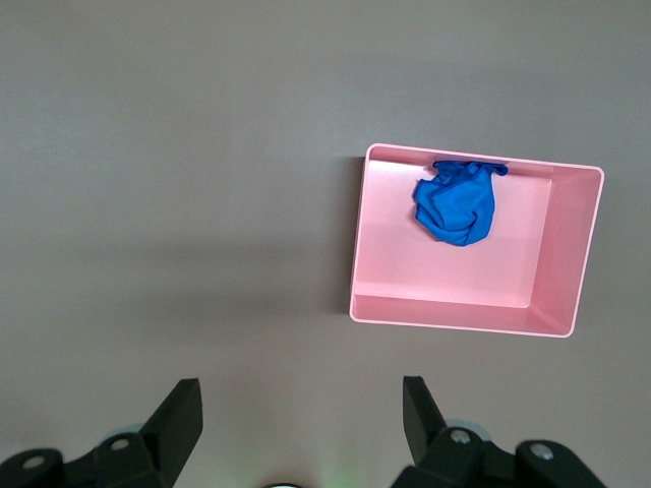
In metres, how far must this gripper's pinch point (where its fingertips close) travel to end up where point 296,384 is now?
0.533

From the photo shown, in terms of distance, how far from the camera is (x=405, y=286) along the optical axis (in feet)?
2.104

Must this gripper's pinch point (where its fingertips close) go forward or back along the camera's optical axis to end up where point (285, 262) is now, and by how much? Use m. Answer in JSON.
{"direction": "forward", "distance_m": 0.467}

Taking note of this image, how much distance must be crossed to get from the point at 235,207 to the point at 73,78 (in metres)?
0.301

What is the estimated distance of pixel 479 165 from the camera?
1.823 feet

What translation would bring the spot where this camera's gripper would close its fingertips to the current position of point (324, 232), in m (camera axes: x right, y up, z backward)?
(0.006, 0.081, -0.461)

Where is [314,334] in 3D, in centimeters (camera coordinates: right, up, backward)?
(-2.2, -14.8, -65.1)

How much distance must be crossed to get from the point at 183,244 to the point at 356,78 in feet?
1.210

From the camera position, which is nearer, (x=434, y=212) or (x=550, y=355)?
(x=434, y=212)

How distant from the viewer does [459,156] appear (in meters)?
0.517

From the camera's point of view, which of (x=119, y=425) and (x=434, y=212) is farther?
(x=119, y=425)

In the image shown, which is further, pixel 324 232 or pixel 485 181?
pixel 324 232

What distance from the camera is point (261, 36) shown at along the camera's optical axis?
1.884 ft

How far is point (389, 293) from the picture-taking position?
25.30 inches

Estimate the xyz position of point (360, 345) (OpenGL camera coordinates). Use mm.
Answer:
(55, -166, -657)

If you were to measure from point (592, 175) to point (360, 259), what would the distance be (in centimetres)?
34.6

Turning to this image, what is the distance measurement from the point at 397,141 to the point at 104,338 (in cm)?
56.9

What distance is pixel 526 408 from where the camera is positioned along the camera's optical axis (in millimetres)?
684

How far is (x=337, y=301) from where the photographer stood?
0.644 m

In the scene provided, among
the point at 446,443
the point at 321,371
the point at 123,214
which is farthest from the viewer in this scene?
the point at 321,371

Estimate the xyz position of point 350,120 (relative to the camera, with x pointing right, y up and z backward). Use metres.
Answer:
(0.034, 0.190, -0.598)

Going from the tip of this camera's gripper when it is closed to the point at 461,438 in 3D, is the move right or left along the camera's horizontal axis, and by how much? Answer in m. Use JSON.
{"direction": "right", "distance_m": 0.047}

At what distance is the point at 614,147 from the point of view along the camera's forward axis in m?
0.616

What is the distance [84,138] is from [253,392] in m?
0.484

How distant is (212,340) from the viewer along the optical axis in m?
0.648

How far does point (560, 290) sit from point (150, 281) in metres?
0.635

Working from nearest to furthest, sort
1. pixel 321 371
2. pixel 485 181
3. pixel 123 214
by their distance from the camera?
pixel 485 181
pixel 123 214
pixel 321 371
